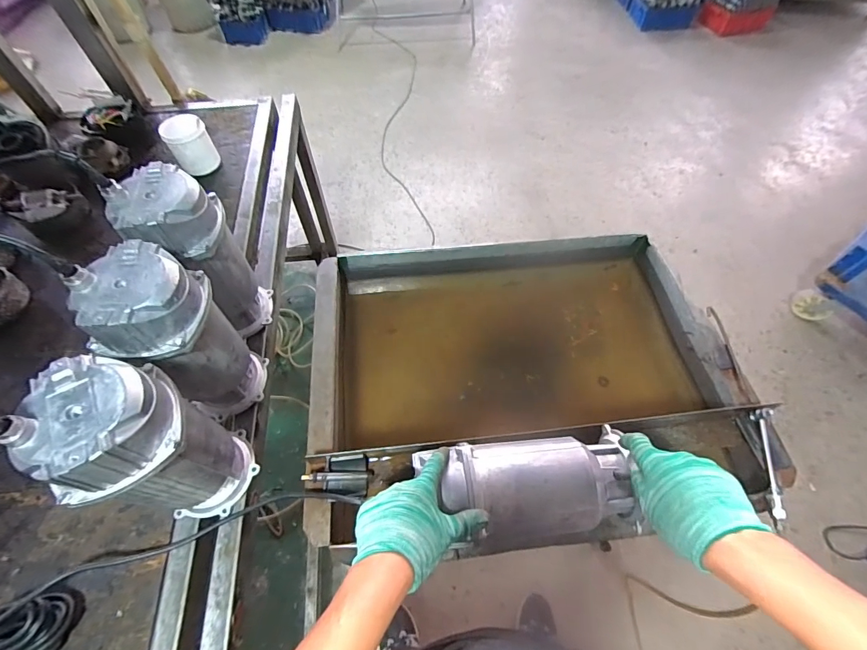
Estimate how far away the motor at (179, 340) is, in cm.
57.8
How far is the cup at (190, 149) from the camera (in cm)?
96.1
